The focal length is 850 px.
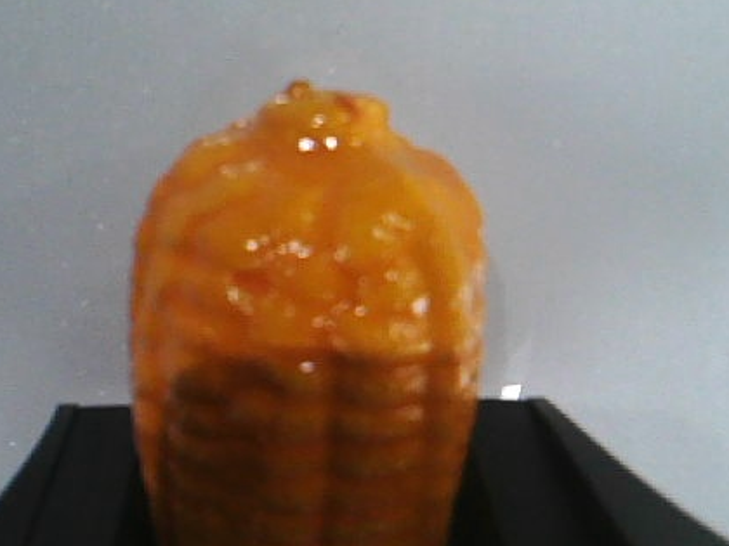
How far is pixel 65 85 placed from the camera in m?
0.125

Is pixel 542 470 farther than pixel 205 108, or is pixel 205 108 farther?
pixel 205 108

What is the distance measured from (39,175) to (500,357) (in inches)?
3.12

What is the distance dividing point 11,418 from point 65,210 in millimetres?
38

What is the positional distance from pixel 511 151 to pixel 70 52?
2.68 inches

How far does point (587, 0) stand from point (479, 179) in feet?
0.097

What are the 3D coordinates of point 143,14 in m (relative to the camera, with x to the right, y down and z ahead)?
(-0.032, -0.038, 0.122)

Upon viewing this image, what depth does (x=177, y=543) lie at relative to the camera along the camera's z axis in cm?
9.8

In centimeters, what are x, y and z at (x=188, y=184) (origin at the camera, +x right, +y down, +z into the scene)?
(-2.0, -1.0, 9.4)

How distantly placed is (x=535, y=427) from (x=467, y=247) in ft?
0.077

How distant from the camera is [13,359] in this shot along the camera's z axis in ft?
0.453

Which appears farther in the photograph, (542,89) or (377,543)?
(542,89)

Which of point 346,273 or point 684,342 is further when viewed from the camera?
point 684,342

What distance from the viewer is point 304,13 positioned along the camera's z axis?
124mm

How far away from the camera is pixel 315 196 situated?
0.089m

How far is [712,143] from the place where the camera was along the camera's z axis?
5.25 inches

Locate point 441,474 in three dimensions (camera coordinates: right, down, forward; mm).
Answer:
(8, 22, 97)

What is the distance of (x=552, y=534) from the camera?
91mm

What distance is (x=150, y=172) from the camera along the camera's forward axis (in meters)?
0.130

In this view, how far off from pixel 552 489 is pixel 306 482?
2.7 centimetres

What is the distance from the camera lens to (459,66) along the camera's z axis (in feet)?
0.418
